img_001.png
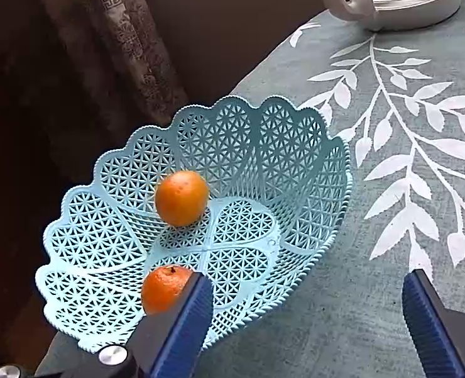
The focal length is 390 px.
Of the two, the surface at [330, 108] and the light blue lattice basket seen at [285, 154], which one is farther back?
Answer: The surface at [330, 108].
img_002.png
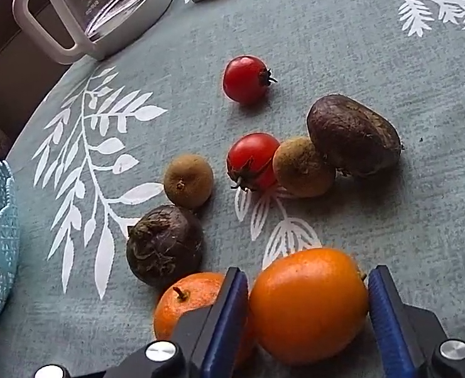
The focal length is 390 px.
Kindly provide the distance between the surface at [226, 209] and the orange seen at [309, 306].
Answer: Approx. 9.0 centimeters.
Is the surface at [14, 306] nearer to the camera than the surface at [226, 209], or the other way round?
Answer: The surface at [226, 209].
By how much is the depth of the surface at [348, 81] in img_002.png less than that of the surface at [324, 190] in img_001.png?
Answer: 3.2 centimeters.
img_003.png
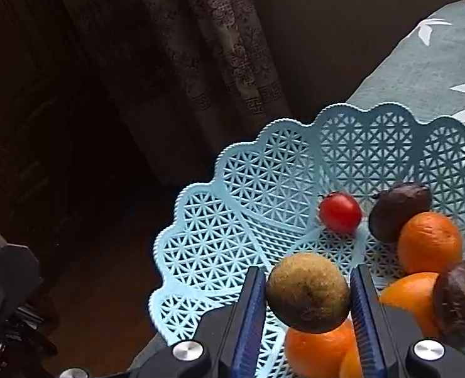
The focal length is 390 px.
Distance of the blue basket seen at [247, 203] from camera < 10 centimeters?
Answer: No.
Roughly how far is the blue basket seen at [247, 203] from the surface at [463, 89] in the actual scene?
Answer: Approx. 21.8 centimeters.
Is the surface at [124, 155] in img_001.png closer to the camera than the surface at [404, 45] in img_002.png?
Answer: No.
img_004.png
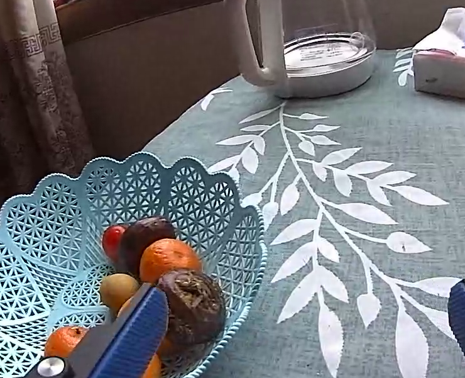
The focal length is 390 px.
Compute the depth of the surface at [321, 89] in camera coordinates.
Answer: Approx. 44.3 centimeters.
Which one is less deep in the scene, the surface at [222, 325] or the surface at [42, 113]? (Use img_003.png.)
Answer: The surface at [222, 325].
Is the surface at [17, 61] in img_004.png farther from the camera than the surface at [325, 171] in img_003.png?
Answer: Yes.
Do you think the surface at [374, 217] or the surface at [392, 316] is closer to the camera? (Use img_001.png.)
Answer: The surface at [392, 316].
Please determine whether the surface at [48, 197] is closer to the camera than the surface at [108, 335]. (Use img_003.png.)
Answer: No.
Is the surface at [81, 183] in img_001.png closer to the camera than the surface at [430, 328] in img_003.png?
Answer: No.
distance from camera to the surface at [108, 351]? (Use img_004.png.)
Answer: Approx. 8.4 centimeters.
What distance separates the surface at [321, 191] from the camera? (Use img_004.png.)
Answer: Approx. 29.6 centimeters.
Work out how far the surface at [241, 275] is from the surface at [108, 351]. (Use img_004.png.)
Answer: Approx. 13.9 centimeters.
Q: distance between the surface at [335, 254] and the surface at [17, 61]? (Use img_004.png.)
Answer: Approx. 97.4 centimeters.
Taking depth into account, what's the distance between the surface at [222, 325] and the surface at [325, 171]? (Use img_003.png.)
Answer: Approx. 19.5 centimeters.
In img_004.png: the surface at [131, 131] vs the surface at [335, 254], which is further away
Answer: The surface at [131, 131].
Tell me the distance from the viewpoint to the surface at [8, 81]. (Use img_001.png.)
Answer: Approx. 133.4 centimeters.
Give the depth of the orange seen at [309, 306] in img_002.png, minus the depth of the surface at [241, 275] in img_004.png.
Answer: -10.7 centimeters.
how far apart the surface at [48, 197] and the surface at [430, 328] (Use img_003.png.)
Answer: Approx. 169.7 centimeters.
